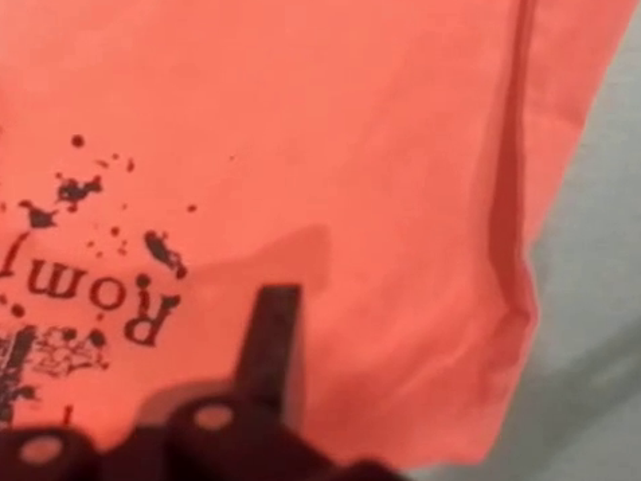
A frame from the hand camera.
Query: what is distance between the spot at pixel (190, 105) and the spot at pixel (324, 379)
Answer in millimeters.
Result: 107 mm
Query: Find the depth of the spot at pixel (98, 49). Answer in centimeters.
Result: Maybe 27.6 cm.
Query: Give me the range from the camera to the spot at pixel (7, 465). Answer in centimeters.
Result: 10.8 cm, roughly.
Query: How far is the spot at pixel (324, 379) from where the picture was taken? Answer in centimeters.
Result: Around 33.7 cm.
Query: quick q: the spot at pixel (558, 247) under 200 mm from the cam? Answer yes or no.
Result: no
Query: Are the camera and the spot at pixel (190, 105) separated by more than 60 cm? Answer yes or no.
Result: no
